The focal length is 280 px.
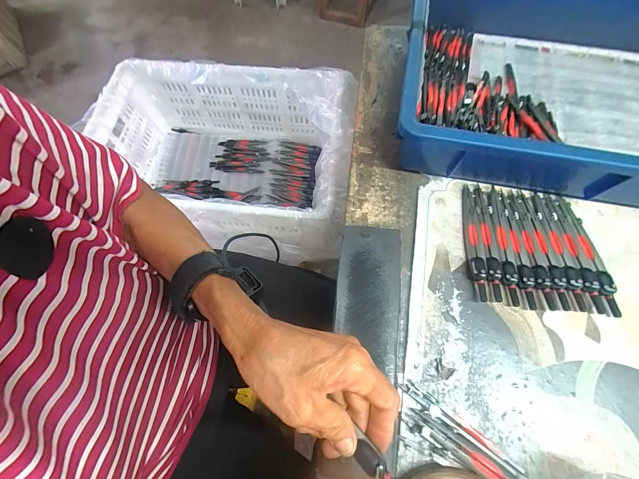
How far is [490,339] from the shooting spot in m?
0.260

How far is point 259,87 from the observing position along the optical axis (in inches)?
23.39

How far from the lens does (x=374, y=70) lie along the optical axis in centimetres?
37.9

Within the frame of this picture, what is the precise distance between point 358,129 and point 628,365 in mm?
353

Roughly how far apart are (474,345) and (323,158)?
36.8cm

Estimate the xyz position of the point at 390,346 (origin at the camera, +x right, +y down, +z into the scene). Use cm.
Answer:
(6.2, 9.4, 24.7)

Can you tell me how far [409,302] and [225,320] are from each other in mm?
175

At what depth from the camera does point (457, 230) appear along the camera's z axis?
0.985ft

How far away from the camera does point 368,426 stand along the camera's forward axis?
19.0 cm

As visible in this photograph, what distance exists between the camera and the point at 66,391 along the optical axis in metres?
0.184

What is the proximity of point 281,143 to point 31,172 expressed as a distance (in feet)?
1.914

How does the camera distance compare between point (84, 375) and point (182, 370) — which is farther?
point (182, 370)

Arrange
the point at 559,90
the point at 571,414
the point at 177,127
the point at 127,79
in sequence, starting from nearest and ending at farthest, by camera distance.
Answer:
the point at 571,414 < the point at 559,90 < the point at 127,79 < the point at 177,127

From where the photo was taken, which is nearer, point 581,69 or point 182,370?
point 182,370

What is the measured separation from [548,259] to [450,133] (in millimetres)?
162

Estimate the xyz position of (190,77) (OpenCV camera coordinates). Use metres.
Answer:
(-0.271, -0.341, 0.591)

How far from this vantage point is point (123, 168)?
242 mm

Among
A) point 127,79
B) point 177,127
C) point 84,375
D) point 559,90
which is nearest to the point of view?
point 84,375

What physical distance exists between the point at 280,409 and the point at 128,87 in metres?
0.702

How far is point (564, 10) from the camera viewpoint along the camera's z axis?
0.438m

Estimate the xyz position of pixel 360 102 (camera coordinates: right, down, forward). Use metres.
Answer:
(0.053, -0.177, 0.363)

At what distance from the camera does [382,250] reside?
28.0 centimetres

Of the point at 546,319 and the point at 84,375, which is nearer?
the point at 84,375
